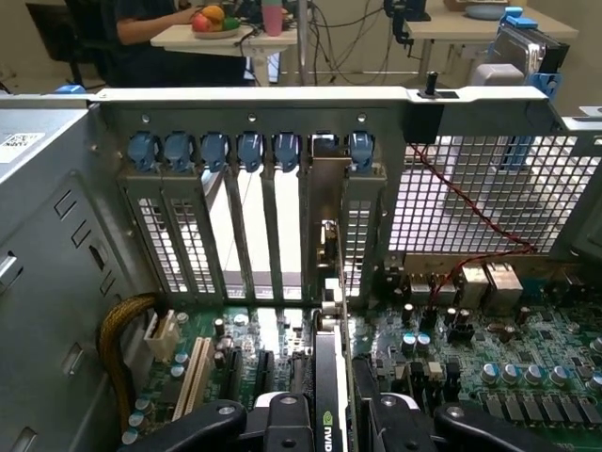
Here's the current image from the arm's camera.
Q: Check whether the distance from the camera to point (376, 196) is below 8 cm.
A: No.
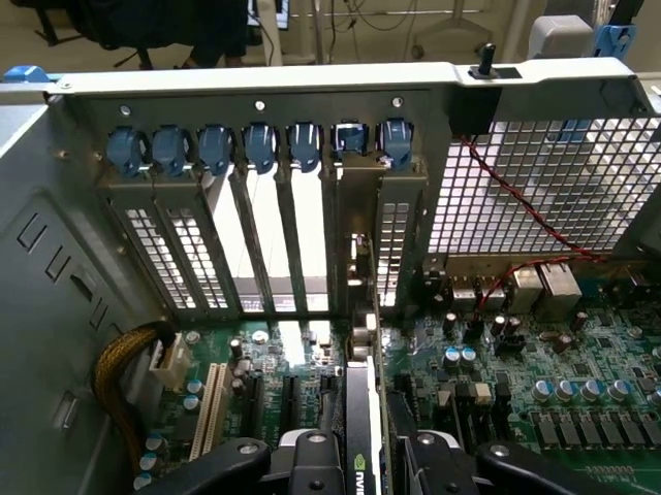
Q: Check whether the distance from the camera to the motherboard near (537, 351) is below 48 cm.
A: Yes.
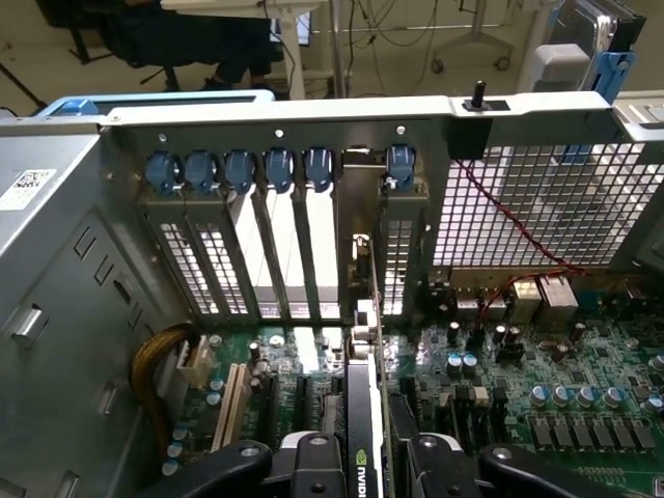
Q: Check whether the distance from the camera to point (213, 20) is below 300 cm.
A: Yes.
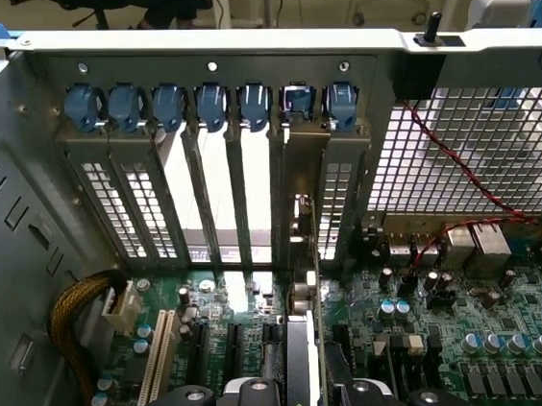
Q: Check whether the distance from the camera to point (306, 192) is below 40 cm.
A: Yes.
